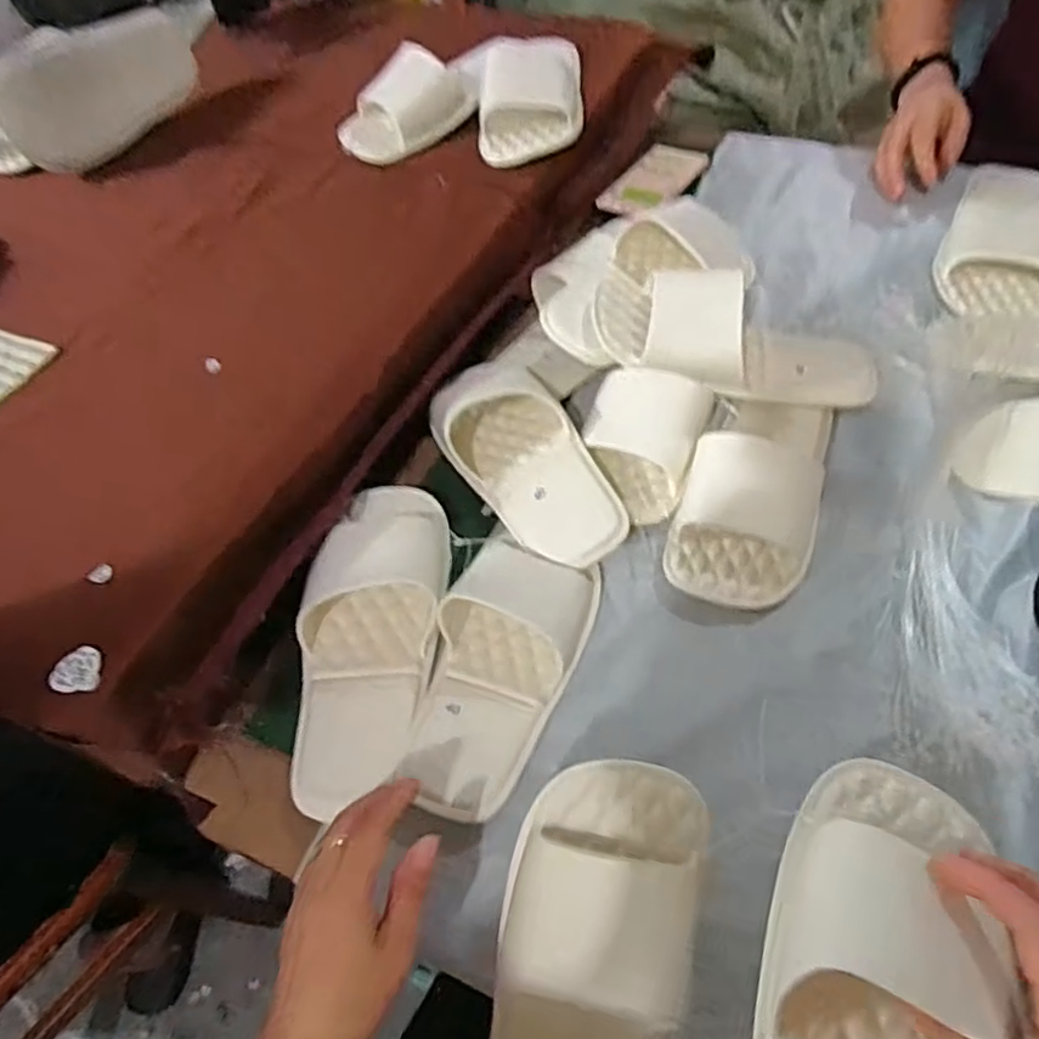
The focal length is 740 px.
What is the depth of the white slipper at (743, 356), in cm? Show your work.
Edges: (599, 292), (878, 380)
True size across the view ≈ 24.8 cm
Size in pixels = sqrt((878 - 599)^2 + (380 - 292)^2) = 293 px
Distance = focal length * true size / size in pixels = 740 * 24.8 / 293 = 62.6 cm
